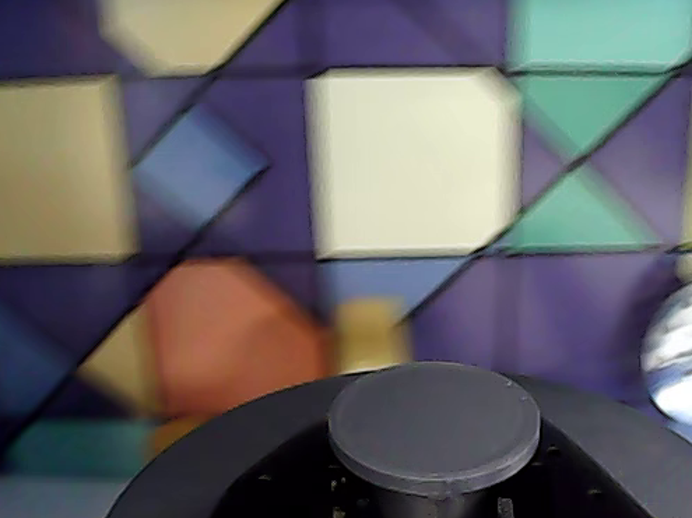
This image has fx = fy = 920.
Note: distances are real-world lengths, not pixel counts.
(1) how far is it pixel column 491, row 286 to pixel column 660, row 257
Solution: 2.3 in
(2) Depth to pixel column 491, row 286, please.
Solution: 12.1 in
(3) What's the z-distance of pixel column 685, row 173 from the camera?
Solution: 11.5 in
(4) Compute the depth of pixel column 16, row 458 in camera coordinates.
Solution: 13.2 in
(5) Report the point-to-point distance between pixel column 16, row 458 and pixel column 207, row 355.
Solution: 3.4 in
